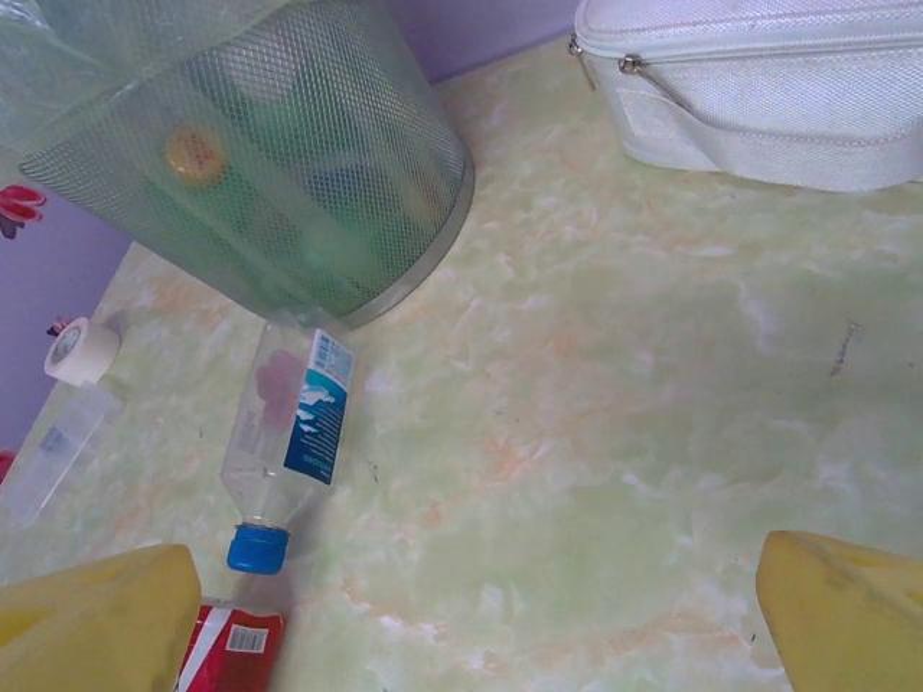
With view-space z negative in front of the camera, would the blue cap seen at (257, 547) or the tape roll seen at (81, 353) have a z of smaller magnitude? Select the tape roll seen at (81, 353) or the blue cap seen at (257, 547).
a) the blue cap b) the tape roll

a)

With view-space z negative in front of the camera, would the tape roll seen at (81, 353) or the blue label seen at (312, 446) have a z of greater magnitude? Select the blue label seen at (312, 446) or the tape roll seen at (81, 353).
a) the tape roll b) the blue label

a)

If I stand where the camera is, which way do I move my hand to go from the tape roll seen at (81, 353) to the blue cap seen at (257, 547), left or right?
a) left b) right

b)

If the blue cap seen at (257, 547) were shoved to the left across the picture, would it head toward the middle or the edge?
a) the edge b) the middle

a)

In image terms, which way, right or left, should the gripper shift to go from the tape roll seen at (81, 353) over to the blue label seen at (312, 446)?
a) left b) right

b)

